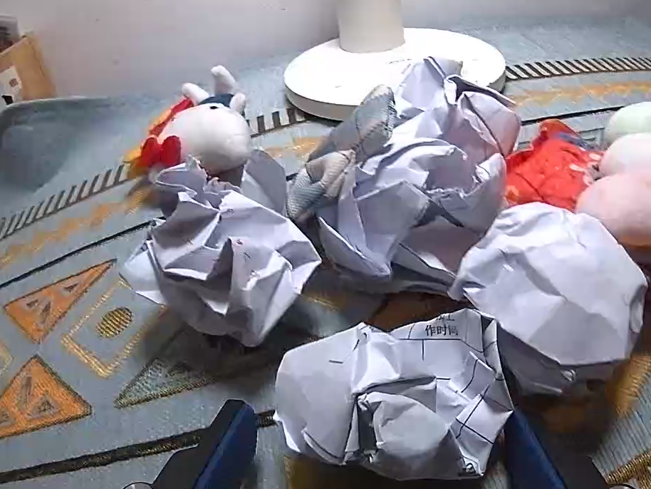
Prompt: After the red packet at pixel (552, 167) and the plush bunny trade places, the plush bunny ends up on which side of where it started in the image, left or right?
Response: right

Prompt: If the red packet at pixel (552, 167) is pushed straight away from the crumpled paper ball, which way does the red packet at pixel (552, 167) slide in the image, left or right?
Response: right

Prompt: Which one, the plush bunny or the crumpled paper ball, is not the leftmost of the two?
Response: the crumpled paper ball

